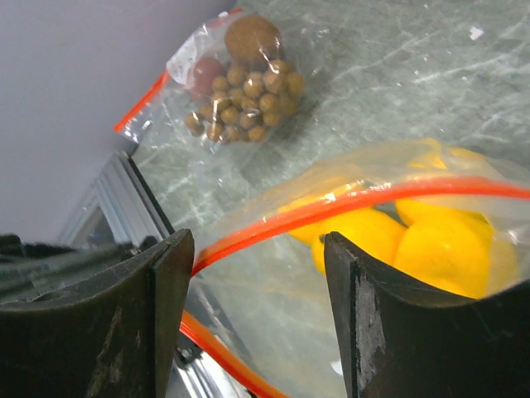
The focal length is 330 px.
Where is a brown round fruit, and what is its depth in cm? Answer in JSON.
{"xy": [252, 41], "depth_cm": 35.9}
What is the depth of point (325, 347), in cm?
35.9
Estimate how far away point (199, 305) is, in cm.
46.1
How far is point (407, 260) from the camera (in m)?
0.22
